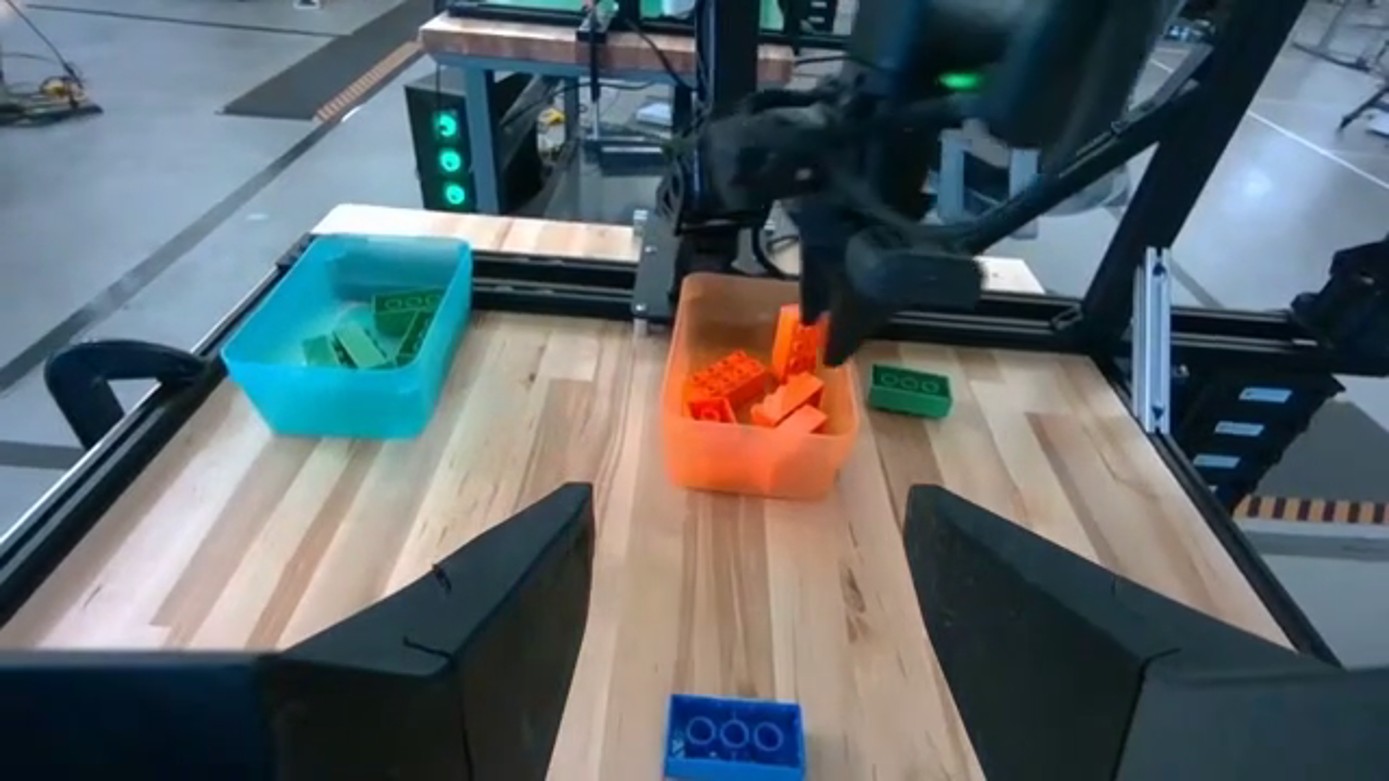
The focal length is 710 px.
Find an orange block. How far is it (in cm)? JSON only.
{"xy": [797, 393], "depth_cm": 51.9}
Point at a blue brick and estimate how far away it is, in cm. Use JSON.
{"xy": [734, 738], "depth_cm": 33.2}
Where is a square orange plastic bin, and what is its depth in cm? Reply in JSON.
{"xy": [741, 456], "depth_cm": 45.2}
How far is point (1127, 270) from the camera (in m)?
0.59
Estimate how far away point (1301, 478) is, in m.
1.78
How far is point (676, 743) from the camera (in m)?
0.33
